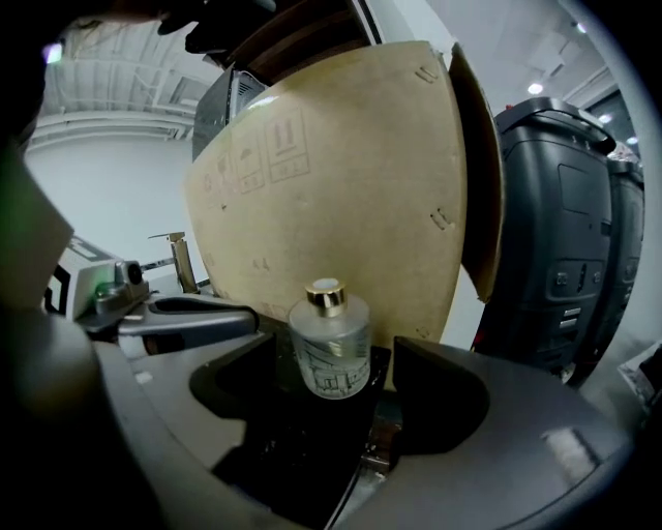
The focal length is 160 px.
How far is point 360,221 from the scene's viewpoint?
5.46 inches

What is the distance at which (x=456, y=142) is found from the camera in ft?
0.280

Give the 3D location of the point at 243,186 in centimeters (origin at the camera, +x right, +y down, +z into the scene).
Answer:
(-11.6, -9.7, 17.3)

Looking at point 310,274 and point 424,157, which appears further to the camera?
point 310,274

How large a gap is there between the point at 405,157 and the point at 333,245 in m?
0.103

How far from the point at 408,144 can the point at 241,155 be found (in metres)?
0.187

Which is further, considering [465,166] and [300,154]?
[300,154]

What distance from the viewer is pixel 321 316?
0.096 metres

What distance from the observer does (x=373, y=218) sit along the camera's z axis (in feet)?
0.439

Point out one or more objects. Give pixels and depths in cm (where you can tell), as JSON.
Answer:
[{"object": "gold cap", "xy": [327, 299], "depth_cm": 9.5}, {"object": "dark tabletop", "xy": [300, 455]}, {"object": "tan cardboard box", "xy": [341, 175], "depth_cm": 12.9}]

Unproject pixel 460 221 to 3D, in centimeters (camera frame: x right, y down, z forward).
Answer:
(10.7, -3.5, 10.9)

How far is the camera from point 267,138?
0.136 metres

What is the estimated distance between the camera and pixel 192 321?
0.262 feet

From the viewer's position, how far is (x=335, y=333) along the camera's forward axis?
91mm

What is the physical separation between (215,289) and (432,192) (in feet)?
1.523

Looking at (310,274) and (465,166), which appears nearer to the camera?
(465,166)

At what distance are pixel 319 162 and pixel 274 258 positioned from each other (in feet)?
0.418

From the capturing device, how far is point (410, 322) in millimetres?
158
